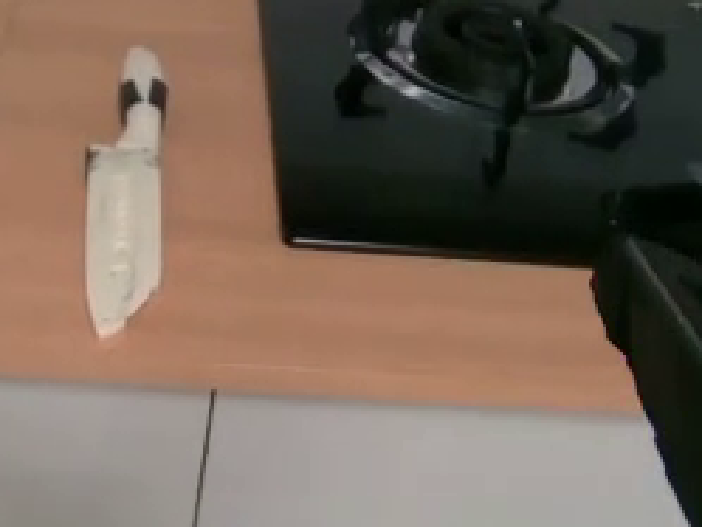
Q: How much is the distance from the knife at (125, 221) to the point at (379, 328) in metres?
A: 0.151
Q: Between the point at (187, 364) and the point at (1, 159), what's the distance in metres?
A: 0.190
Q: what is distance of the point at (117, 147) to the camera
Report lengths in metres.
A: 0.555
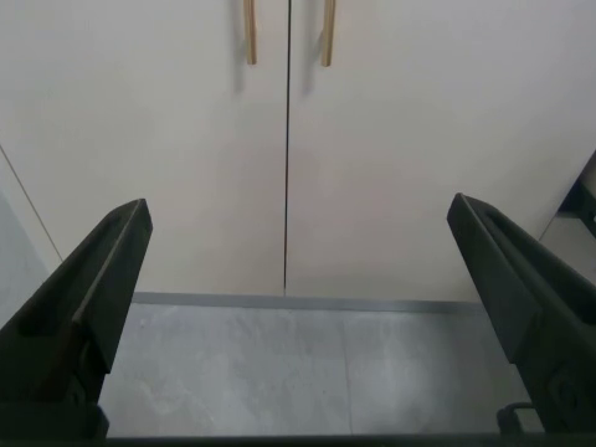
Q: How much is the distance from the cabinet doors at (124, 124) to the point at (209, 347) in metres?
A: 0.519
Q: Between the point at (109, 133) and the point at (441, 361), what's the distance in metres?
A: 0.755
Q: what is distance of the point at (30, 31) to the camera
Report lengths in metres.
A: 0.434
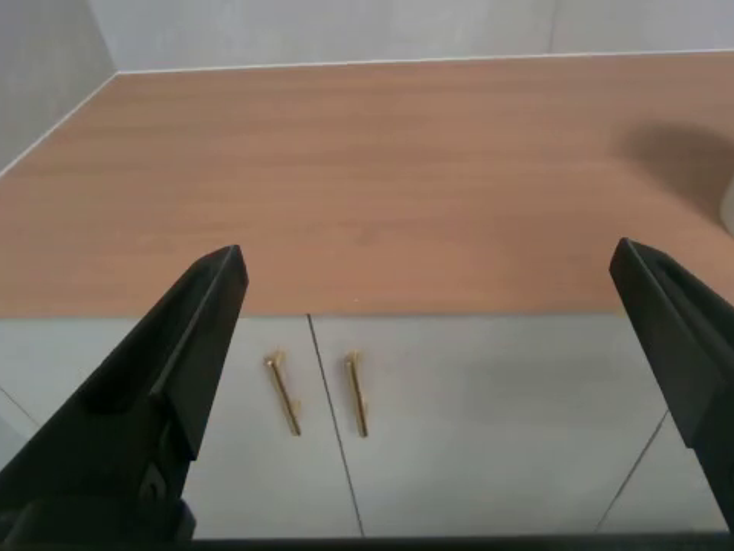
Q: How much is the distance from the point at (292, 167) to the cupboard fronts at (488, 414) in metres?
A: 0.393
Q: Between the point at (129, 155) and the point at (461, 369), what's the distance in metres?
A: 0.528
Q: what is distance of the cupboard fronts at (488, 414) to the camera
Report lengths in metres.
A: 0.601
